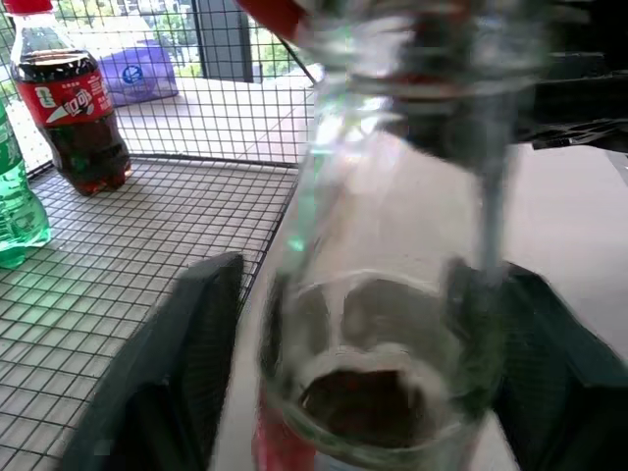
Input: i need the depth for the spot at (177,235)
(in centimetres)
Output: 29.0 cm
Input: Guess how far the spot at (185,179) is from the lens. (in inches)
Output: 14.2 in
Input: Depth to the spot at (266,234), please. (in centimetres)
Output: 28.8 cm
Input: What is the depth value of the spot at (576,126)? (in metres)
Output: 0.093 m
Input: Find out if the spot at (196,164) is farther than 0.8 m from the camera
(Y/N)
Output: N
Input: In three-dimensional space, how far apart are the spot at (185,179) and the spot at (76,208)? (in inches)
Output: 3.7 in
